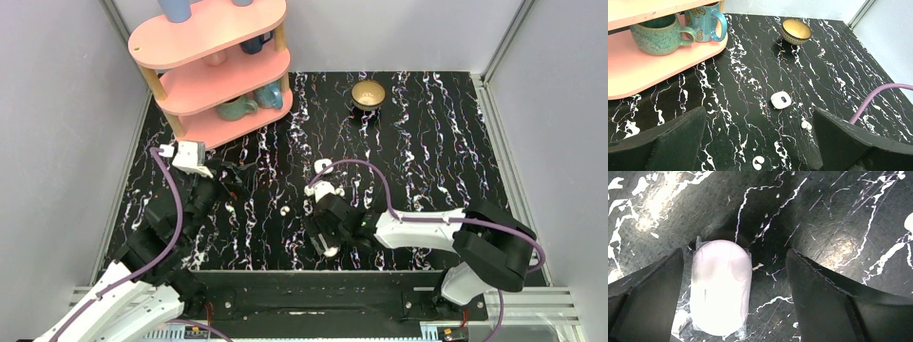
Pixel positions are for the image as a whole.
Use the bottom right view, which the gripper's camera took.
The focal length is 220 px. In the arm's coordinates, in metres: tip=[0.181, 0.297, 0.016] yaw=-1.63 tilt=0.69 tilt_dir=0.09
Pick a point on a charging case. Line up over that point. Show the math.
Charging case: at (721, 288)
Where the gripper would land: (733, 253)
Error right in the image: about -0.004 m
Error up in the image: about -0.014 m
Image right, in the arm's axes = (cos(yaw), sin(yaw)) = (cos(-1.63), sin(-1.63)) = (-0.059, -0.998)
Image up, in the arm's axes = (-sin(yaw), cos(yaw)) = (0.998, -0.059)
Move = error right * image right + error up * image up = -0.004 * (-0.059, -0.998) + (-0.014) * (0.998, -0.059) = (-0.014, 0.005) m
Goal = tip + move = (0.181, 0.297) + (-0.014, 0.005) = (0.167, 0.302) m
Length of the move = sqrt((-0.014)^2 + 0.005^2) = 0.015 m
Lined up before the move (within 0.02 m)? 0.015 < 0.02, so yes
